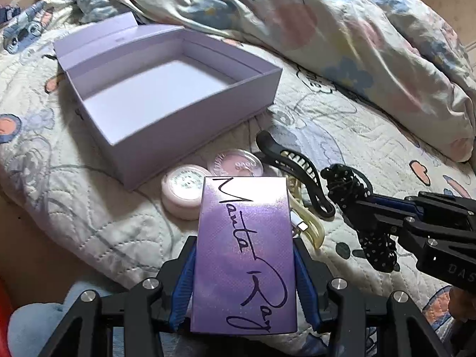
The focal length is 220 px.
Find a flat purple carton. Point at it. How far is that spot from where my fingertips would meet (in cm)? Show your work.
Where the fingertips would meet: at (242, 242), depth ≈ 13.1 cm
Flat purple carton: at (246, 258), depth ≈ 10.2 cm
Forward = object depth - fingertip depth = 10.2 - 13.1 = -2.9 cm
Right of the fingertips ≈ 0.2 cm
Down from the fingertips ≈ 0.1 cm
Total distance = √(forward² + right² + down²) = √((-2.9)² + 0.2² + 0.1²) = 2.9 cm
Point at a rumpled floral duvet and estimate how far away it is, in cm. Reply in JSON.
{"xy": [297, 16], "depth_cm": 36.2}
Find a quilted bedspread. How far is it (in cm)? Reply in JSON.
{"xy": [368, 130], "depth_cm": 34.4}
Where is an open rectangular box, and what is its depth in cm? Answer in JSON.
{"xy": [173, 112], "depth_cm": 16.6}
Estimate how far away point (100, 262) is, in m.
0.15
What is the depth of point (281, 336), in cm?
14.3
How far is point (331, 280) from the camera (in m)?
0.08
